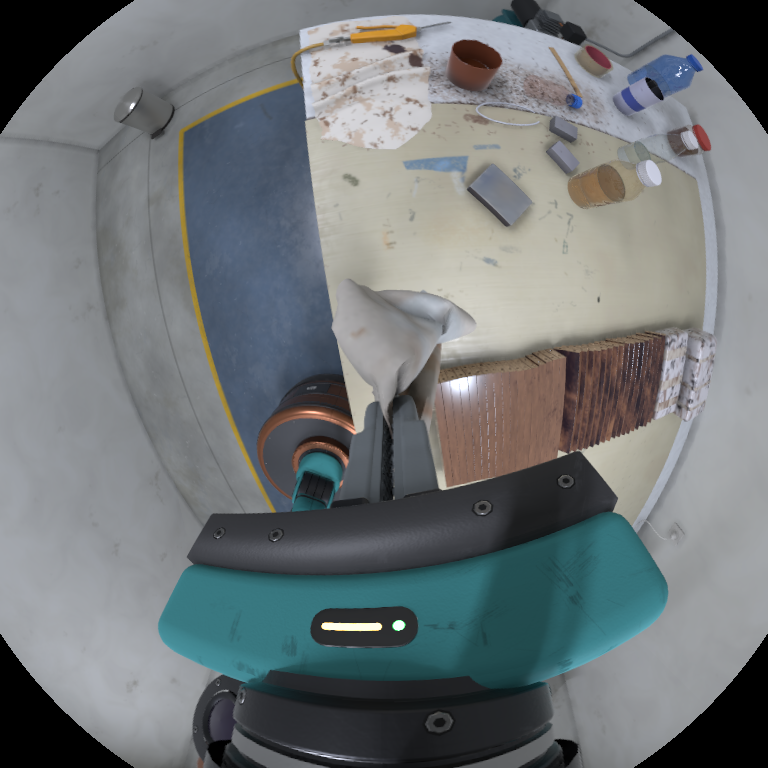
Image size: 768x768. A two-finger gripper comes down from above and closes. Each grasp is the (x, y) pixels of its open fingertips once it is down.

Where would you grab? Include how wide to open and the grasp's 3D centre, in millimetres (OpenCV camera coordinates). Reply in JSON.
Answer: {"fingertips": [[547, 118], [574, 143]], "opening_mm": 75, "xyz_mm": [356, -509, 301]}

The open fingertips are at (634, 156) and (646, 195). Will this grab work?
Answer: Yes

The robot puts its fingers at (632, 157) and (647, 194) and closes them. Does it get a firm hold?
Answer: Yes

